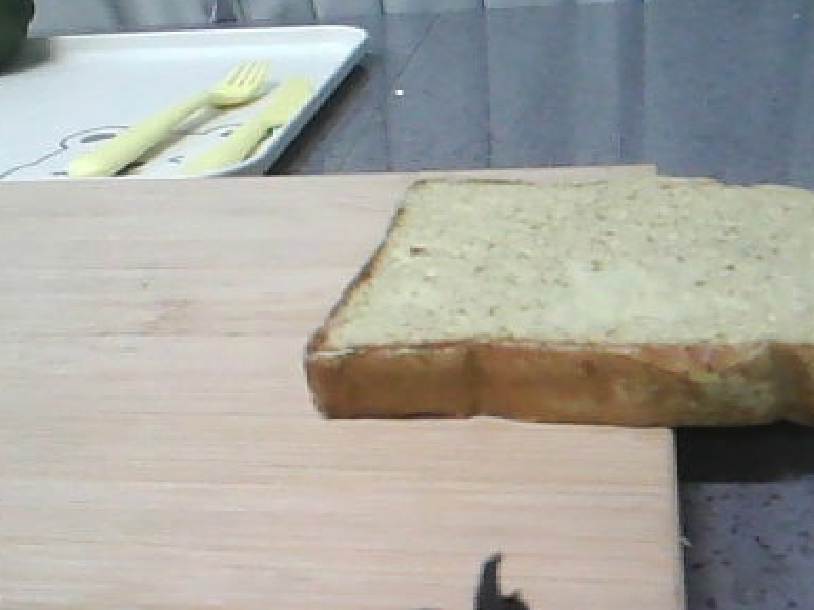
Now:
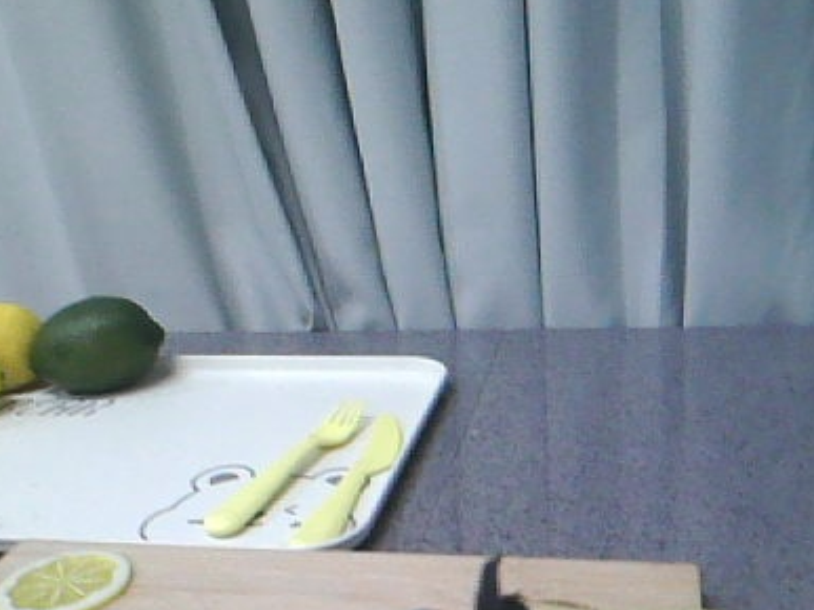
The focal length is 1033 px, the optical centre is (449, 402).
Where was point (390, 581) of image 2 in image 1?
[285, 198]
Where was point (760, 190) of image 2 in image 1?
out of view
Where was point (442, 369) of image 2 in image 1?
[362, 35]
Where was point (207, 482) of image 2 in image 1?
[78, 142]
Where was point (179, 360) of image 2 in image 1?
[55, 41]
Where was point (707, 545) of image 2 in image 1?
[667, 167]
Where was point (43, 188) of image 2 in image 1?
out of view
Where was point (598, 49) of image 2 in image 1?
out of view
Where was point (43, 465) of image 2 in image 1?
out of view
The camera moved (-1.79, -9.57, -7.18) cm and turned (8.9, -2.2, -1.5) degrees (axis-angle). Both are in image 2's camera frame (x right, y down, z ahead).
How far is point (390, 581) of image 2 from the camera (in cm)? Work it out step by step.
Same point in image 1: (285, 198)
Lens distortion: small
With the camera's turn undone = (285, 198) rotated by (-8.9, 2.2, 1.5) degrees = (331, 358)
Shift in y = 358 - 581 = -223 px
Pixels from centre = 358 - 402 = -44 px
Depth = (focal length × move down - pixels from centre × move ahead) / shift = (1033 × (-9.57) - (-44) × (-7.18)) / (-223) = (-9885.81 - 315.92) / (-223) = -10201.73 / (-223) = 45.7 cm
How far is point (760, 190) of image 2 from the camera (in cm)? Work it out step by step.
Same point in image 1: out of view, so can't triangulate
Estimated depth ≈ 73.9 cm
